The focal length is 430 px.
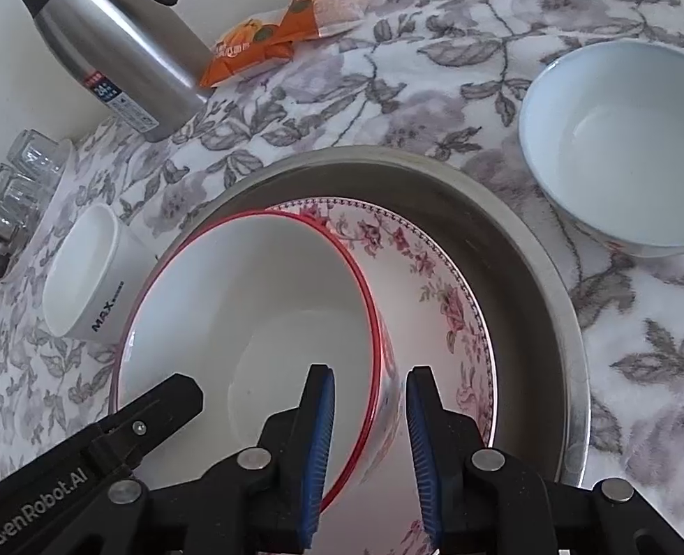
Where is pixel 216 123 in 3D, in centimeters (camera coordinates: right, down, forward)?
(-12.2, -14.7, 38.2)

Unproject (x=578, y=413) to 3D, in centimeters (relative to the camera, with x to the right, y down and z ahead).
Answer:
(7.0, 4.1, 11.0)

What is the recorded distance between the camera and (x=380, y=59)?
0.30 m

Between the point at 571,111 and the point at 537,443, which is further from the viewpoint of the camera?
the point at 571,111

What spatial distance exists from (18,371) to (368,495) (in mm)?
496

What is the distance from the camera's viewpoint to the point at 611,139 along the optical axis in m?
0.17

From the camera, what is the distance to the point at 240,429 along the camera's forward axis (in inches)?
6.82

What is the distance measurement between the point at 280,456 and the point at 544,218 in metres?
0.17

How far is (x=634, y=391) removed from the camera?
0.15 metres

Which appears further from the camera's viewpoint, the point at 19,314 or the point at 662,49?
the point at 19,314

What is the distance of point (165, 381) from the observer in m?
0.16

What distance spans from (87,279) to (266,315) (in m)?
0.26

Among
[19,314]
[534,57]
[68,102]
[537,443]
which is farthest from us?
[68,102]

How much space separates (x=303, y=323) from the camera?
0.18 metres

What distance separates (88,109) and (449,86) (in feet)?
2.00

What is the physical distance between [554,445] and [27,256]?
681 mm

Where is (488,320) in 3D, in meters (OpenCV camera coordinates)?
(0.050, 0.015, 0.141)

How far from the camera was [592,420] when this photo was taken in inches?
5.95

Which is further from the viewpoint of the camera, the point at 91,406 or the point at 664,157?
the point at 91,406

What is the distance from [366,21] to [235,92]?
0.15m

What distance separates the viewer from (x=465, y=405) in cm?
14.5

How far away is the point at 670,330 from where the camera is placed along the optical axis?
14.6 cm

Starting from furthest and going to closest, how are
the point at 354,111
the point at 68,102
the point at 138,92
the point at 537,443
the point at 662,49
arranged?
the point at 68,102, the point at 138,92, the point at 354,111, the point at 662,49, the point at 537,443
